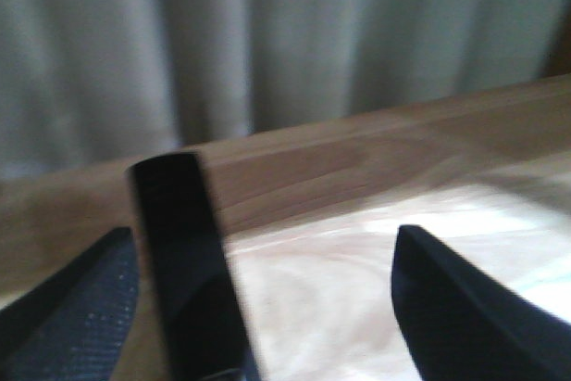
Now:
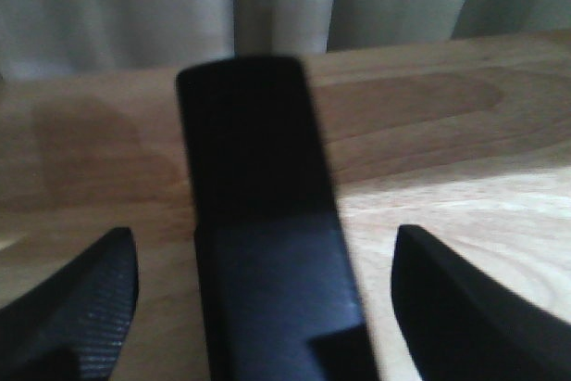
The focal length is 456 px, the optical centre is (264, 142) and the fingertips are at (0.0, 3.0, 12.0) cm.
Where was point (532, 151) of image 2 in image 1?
[382, 192]
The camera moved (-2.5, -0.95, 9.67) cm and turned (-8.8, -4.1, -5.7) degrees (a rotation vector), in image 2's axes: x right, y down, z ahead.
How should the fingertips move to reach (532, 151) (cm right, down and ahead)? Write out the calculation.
In image 1: (382, 192)
Lens distortion: small
Without the rotation = (382, 192) rotated by (8.8, 4.1, 5.7) degrees = (414, 135)
Parallax in x = 414 - 532 = -118 px
Pixels from centre = 414 - 264 = 150 px
Depth = (focal length · move right - pixels from centre · move ahead) / parallax = (456 · (-2.5) - 150 · 9.67) / (-118) = (-1140 - 1450.5) / (-118) = -2590.5 / (-118) = 22.0 cm
Right of the camera = (x - centre x) · depth / focal length = (532 - 264) · 22.0 / 456 = 12.9 cm
Down from the camera = (y - centre y) · depth / focal length = (151 - 142) · 22.0 / 456 = 0.4 cm
From the fingertips = (right, down, depth) - fingertips = (12.9, 0.4, 22.0) - (0.0, 3.0, 12.0) = (12.9, -2.6, 10.0) cm
Between the fingers? no
